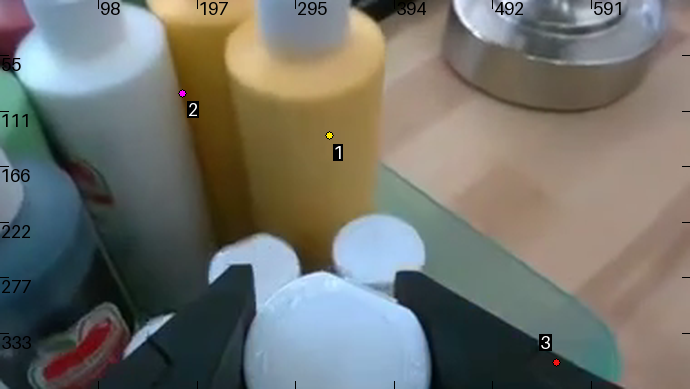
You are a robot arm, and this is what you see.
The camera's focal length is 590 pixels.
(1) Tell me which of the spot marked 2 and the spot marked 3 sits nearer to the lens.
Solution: The closer one is the spot marked 3.
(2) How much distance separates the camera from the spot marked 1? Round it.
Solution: The depth is 7 in.
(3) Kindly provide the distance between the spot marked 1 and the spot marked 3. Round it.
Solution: approx 5 in
